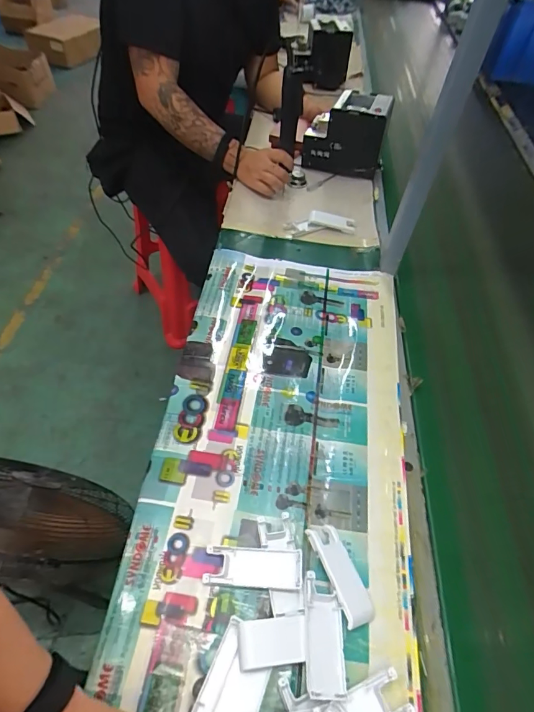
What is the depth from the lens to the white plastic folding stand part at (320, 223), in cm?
88.1
